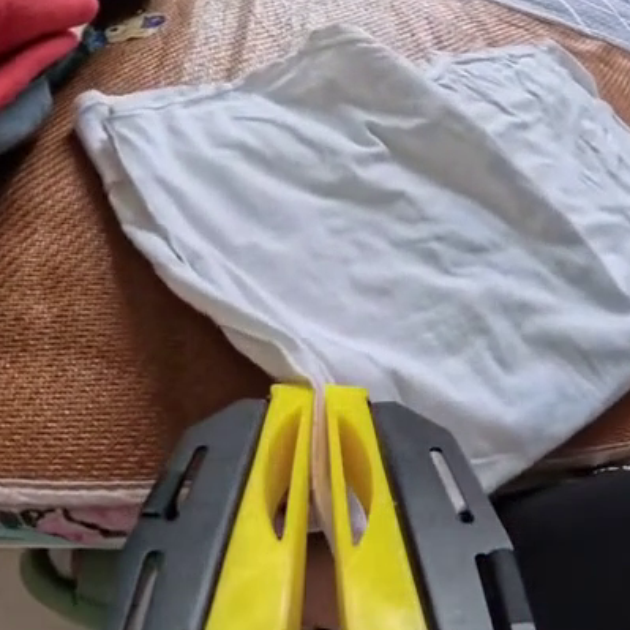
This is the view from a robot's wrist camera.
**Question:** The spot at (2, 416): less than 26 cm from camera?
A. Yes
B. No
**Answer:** B. No

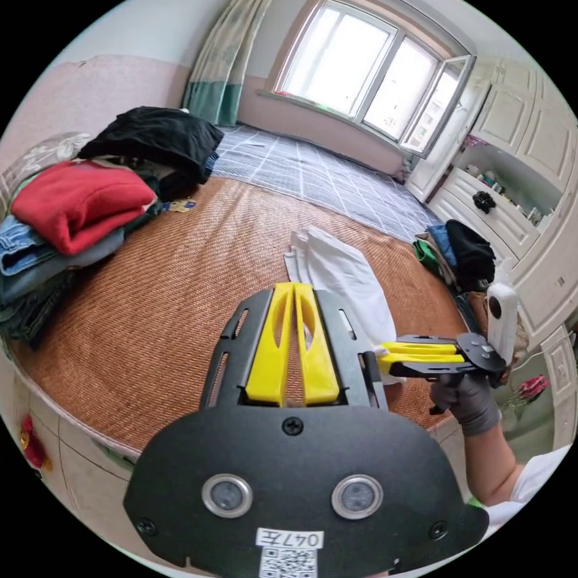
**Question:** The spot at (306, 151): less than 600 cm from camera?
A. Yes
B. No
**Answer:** A. Yes

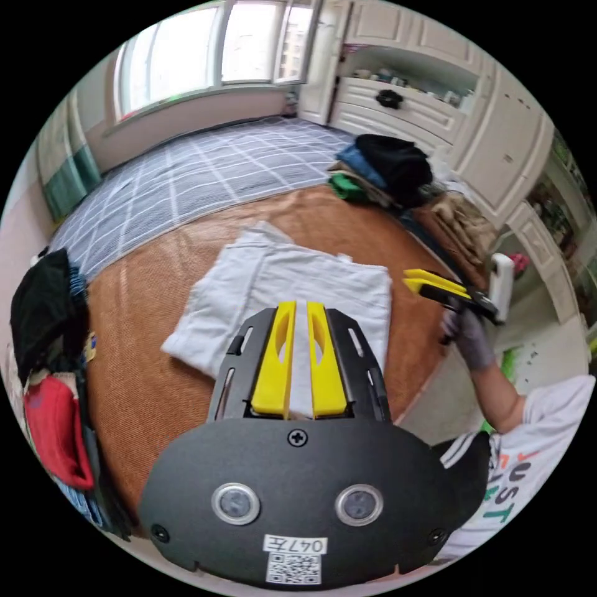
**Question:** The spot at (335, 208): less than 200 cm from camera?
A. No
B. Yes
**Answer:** B. Yes

